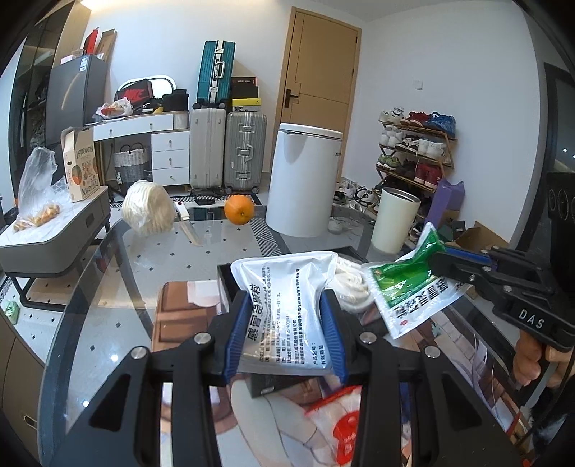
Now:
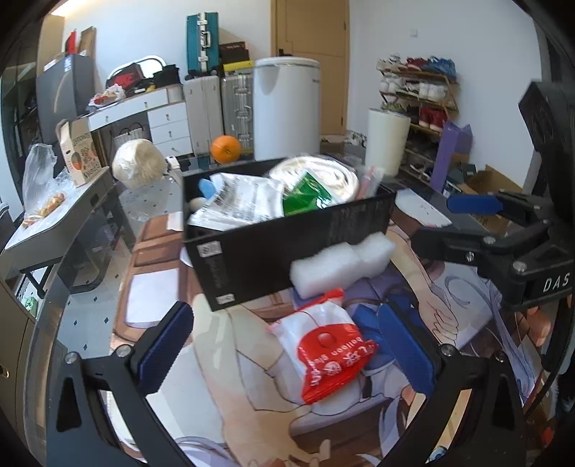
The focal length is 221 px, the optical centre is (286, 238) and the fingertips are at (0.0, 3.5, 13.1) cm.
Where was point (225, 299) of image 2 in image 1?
[267, 390]
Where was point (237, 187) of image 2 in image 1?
[276, 286]
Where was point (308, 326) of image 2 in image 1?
[340, 413]
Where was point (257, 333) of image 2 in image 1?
[294, 416]
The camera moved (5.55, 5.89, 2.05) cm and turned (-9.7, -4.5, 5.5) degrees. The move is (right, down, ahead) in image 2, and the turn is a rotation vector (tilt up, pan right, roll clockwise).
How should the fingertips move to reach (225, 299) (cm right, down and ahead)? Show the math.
Same point in image 1: (267, 390)
Lens distortion: large, but it mostly cancels out here
Without the rotation = (267, 390) rotated by (9.7, 4.5, -5.5) degrees = (297, 340)
Shift in x = 297 − 225 = 72 px
Pixels from centre = 297 − 286 = 11 px
Depth = (focal length × move right − pixels from centre × move ahead) / shift = (221 × 5.55 − 11 × 2.05) / 72 = (1226.55 − 22.55) / 72 = 1204 / 72 = 16.7 cm
Right of the camera ≈ -4.9 cm
Down from the camera ≈ 4.9 cm
From the fingertips = (right, down, depth) − fingertips = (-4.9, 4.9, 16.7) − (0.0, 3.5, 13.1) = (-4.9, 1.4, 3.6) cm
Between the fingers? no
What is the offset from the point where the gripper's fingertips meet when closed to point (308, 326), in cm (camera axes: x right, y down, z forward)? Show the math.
Same point in image 1: (340, 413)
Lens distortion: too large to triangulate
Depth by eye ≈ 13.6 cm
Right of the camera ≈ 1.4 cm
Down from the camera ≈ 5.7 cm
From the fingertips = (right, down, depth) − fingertips = (1.4, 5.7, 13.6) − (0.0, 3.5, 13.1) = (1.4, 2.2, 0.5) cm
Between the fingers? no
